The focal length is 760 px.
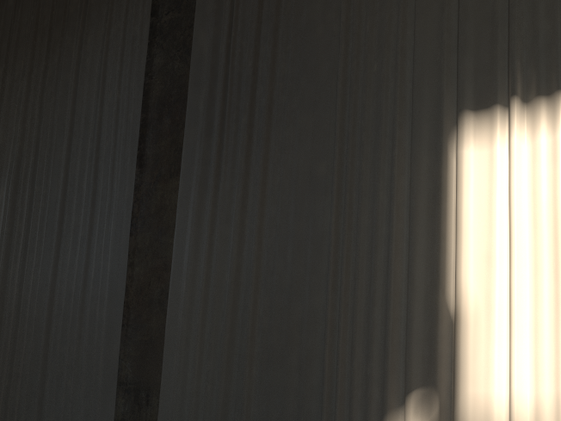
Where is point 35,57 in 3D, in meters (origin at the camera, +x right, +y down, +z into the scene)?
(-4.13, -2.56, 13.61)

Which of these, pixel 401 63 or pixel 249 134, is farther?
pixel 249 134

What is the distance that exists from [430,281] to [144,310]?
4481 mm

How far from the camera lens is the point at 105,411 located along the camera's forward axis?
403 inches

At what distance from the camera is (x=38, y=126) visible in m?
13.0

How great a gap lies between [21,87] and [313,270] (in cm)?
741

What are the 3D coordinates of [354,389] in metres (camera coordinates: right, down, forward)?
(0.78, 1.89, 7.82)

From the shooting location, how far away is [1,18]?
1463 centimetres

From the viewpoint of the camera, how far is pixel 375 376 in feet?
25.3

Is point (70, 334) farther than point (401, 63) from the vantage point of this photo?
Yes

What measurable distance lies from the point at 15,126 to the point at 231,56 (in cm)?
491

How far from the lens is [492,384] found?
6.88m

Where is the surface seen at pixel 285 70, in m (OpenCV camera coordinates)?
(0.07, -1.74, 9.74)

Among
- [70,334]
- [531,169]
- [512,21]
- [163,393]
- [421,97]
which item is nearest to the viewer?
[531,169]

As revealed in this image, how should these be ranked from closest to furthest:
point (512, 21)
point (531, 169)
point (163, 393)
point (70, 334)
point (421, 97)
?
1. point (531, 169)
2. point (512, 21)
3. point (421, 97)
4. point (163, 393)
5. point (70, 334)

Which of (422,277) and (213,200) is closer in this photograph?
(422,277)

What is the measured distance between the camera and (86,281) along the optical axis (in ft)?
36.7

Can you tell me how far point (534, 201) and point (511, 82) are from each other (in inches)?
50.1

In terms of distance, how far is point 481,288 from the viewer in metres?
7.26

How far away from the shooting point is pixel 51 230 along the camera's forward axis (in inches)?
475

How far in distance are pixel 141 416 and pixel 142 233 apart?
2.56 m

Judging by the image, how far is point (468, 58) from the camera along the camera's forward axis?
26.3 ft

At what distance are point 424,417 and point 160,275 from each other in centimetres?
457
